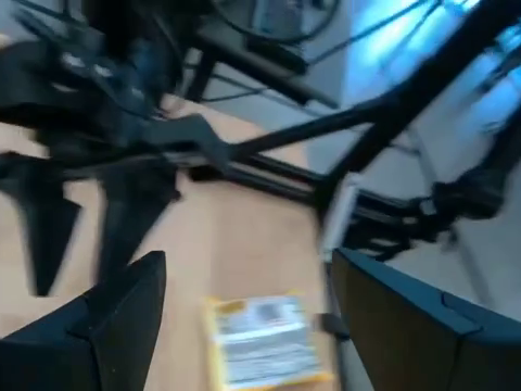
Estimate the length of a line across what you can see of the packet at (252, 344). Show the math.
Real size: about 12.6 cm
Endpoints: (211, 347), (312, 340)
Size in the image = sqrt((312 - 211)^2 + (347 - 340)^2) = 101 px
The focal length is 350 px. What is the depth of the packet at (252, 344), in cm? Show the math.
Distance = focal length * real size / size in the image = 350 * 12.6 / 101 = 43.7 cm
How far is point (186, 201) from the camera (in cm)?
55.4
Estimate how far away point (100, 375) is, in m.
0.062
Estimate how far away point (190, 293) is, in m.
0.463
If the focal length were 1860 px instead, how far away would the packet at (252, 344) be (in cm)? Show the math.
Distance = focal length * real size / size in the image = 1860 * 12.6 / 101 = 232.0 cm
